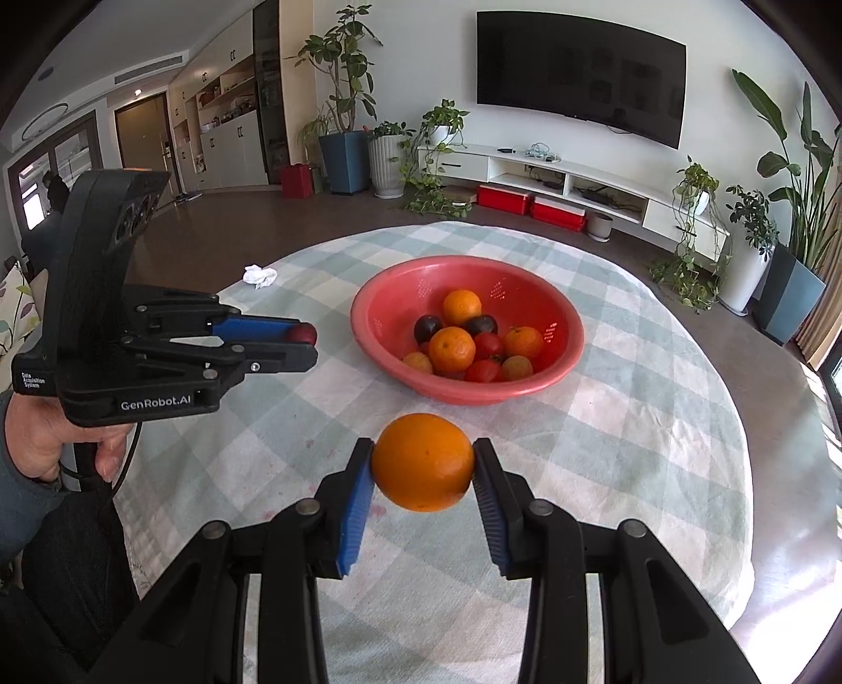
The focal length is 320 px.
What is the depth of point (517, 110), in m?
1.60
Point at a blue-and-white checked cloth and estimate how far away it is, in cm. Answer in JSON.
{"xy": [641, 433], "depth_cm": 23.1}
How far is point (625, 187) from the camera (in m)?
1.33
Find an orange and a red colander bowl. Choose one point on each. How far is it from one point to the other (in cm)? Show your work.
Orange: at (422, 461), depth: about 10.2 cm
Red colander bowl: at (408, 290), depth: about 32.2 cm
Gap across the image: about 10.8 cm
Depth gap = 32.2 - 10.2 = 22.0 cm
Distance = sqrt(gap across the image^2 + depth gap^2) = sqrt(10.8^2 + 22.0^2) = 24.5 cm
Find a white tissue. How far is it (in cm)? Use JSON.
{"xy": [258, 276], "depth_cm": 38.9}
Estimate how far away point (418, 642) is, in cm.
13.4
